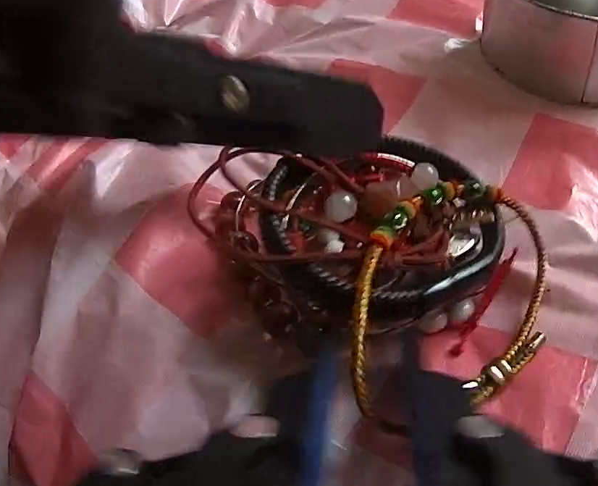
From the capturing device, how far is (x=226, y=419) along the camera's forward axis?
0.410 ft

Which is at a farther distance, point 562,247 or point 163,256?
point 163,256

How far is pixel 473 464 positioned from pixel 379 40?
0.231 metres

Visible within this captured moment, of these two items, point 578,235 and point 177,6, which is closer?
point 578,235

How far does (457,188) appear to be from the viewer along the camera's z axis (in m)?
0.131

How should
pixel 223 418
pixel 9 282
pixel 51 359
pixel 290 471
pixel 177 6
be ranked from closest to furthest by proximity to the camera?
pixel 290 471, pixel 223 418, pixel 51 359, pixel 9 282, pixel 177 6

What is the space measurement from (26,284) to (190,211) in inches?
3.24

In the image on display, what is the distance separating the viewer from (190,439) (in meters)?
0.124

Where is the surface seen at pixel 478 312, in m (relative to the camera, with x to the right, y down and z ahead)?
(0.055, 0.022, 0.130)

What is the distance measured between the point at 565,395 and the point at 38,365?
18.2 cm

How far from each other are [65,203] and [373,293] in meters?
0.148

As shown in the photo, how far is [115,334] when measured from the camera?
145 millimetres

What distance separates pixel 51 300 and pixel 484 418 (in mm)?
159

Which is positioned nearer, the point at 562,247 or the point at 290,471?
the point at 290,471

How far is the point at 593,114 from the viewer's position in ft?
0.560

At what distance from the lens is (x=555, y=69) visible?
0.172 metres

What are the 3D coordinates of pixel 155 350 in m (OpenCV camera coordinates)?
(-0.049, 0.035, 0.140)

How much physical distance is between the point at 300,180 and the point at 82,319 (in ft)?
0.315

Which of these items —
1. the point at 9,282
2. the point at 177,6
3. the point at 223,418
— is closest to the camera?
the point at 223,418

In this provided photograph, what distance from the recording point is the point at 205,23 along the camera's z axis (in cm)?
30.4

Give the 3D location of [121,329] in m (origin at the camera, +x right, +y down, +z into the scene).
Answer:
(-0.062, 0.030, 0.145)

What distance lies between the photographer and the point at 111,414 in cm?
13.1

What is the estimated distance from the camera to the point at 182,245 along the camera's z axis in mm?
166
